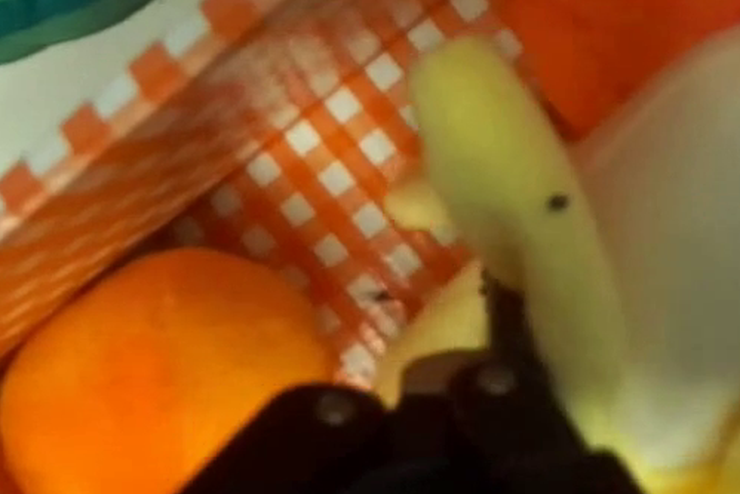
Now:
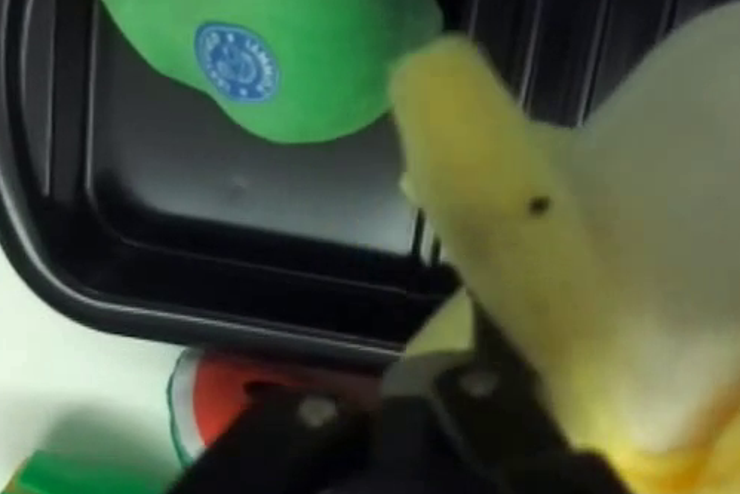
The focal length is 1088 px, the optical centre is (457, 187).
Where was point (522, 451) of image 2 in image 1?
on the gripper
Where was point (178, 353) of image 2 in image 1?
out of view
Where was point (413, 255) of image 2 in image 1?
out of view
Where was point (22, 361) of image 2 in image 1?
out of view
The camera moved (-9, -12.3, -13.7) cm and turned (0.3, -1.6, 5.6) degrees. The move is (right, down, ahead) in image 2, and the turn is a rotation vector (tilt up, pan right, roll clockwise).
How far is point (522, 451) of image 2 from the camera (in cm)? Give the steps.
Match in image 1: it moves with the camera, so can't triangulate
Depth ≈ 10.9 cm
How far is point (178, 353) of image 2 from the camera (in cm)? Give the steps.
Match in image 1: out of view, so can't triangulate
Depth ≈ 34.5 cm
